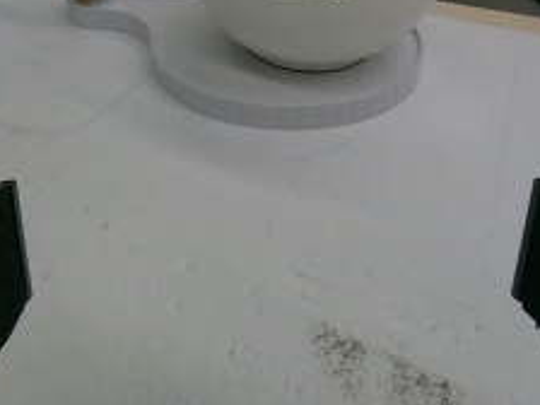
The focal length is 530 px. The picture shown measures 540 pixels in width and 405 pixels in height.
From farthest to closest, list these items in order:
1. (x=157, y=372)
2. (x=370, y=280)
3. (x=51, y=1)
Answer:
(x=51, y=1)
(x=370, y=280)
(x=157, y=372)

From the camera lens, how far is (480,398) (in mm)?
176

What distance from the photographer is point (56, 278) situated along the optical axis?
199 millimetres

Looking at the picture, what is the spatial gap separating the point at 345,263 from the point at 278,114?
0.311ft

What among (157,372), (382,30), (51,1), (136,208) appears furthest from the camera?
(51,1)

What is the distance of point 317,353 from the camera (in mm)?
184

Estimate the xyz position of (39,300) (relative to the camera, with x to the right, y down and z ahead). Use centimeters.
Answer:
(-8.7, 3.7, 19.2)

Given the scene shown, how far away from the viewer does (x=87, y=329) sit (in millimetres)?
184

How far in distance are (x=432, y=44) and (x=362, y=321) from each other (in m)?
0.23

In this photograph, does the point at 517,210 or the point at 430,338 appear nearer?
the point at 430,338

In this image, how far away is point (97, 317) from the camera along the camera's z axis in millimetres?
188

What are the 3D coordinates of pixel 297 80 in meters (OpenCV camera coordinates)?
(0.015, -0.067, 0.288)

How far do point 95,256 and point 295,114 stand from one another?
0.411ft

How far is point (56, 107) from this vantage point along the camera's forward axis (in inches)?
11.20

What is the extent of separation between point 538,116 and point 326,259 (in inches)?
6.33

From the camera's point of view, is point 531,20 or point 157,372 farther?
point 531,20

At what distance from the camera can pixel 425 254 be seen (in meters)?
0.22

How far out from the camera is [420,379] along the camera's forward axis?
0.18m

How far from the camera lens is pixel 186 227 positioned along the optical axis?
222mm

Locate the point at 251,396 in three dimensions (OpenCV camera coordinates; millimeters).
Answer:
(-6, 62, 171)

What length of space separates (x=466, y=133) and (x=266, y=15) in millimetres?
120

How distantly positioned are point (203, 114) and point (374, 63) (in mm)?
102
